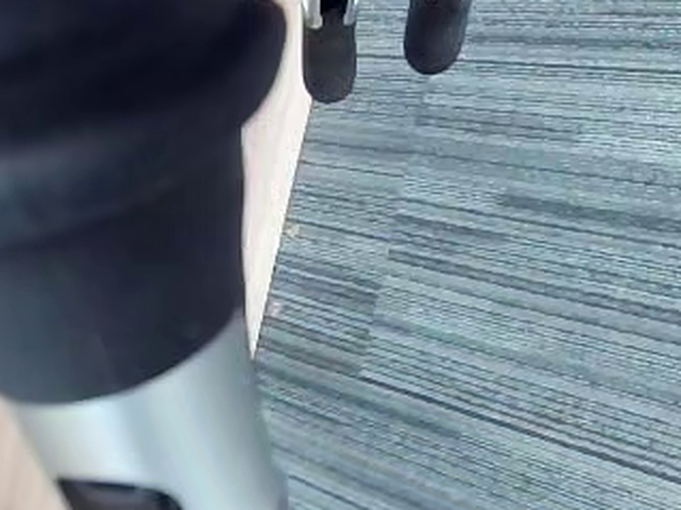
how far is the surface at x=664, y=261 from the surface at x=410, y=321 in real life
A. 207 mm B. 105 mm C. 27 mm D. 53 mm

A

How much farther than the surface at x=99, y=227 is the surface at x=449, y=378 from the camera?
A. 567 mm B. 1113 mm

A

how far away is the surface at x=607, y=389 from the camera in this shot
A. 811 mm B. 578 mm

B

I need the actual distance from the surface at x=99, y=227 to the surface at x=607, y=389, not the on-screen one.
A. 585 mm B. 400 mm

A

